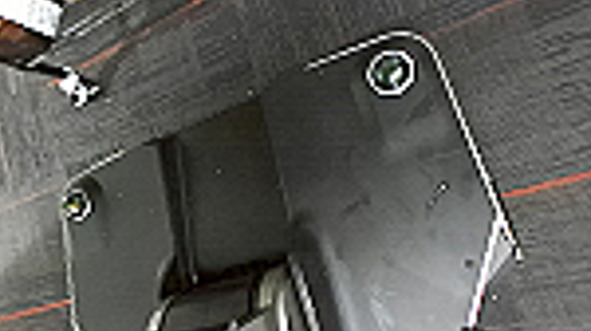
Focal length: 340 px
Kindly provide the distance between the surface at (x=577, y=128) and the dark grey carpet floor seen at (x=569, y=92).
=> About 6.3 cm, straight-line.
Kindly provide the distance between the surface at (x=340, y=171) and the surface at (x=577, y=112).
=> About 46.5 cm, straight-line.
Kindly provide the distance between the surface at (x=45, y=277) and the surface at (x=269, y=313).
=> About 98.0 cm, straight-line.
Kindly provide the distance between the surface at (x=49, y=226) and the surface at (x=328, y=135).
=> About 96.6 cm, straight-line.
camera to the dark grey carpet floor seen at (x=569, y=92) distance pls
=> The depth is 59.4 cm.
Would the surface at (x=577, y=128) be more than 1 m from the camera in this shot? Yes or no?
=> no
